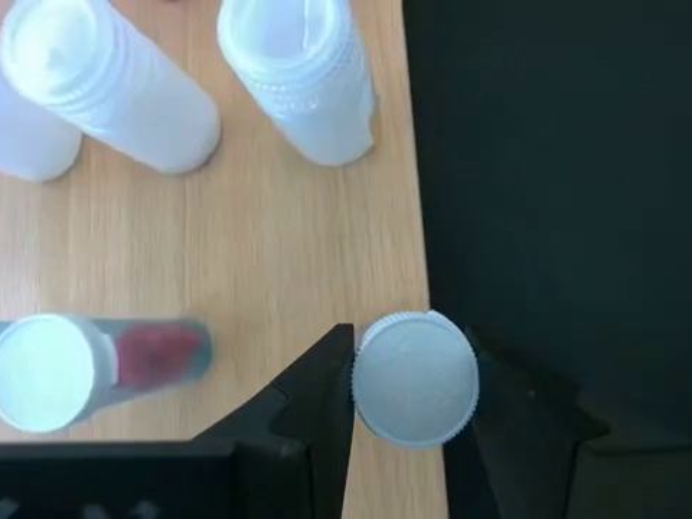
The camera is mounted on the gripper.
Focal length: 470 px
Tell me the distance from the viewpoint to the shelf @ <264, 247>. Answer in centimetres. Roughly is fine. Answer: 15
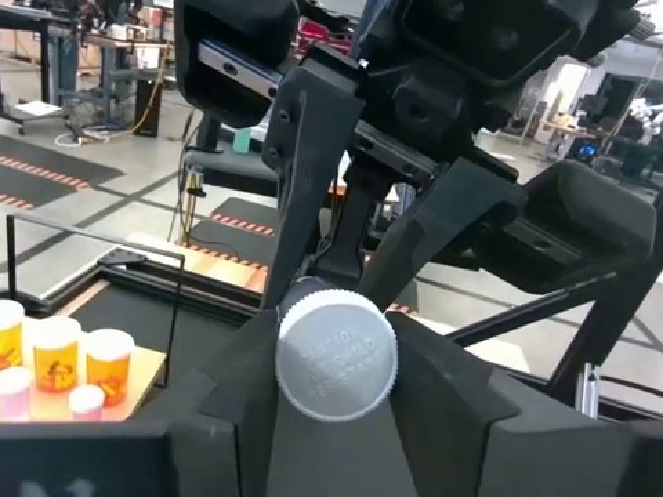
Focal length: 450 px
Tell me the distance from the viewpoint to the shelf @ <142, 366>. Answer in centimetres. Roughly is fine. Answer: 48
